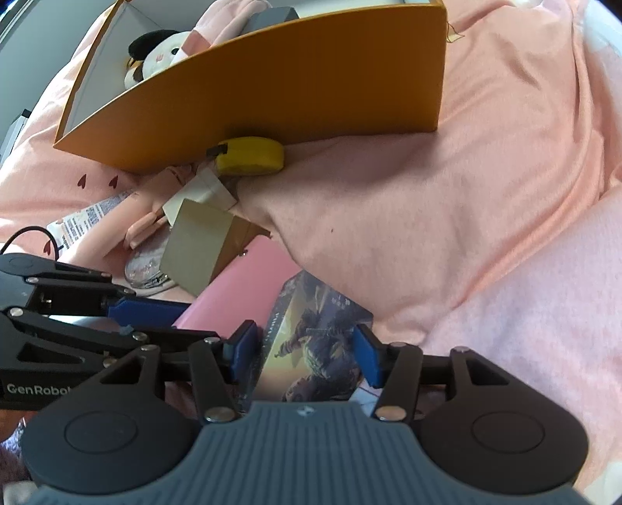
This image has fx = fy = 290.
So how much further back is point (396, 335) than point (289, 342), then? No need to be exact. Don't use digits.
Answer:
Four centimetres.
Which one is less deep in the scene, point (162, 215) or point (470, 255)?
Answer:
Point (470, 255).
Which of these is closer to the viewer: point (450, 224) or point (393, 174)?
Answer:
Point (450, 224).
How far off is point (196, 162) from whoever took this picture? No need to be exact. Don't use digits.
Answer:
Twenty-five centimetres.
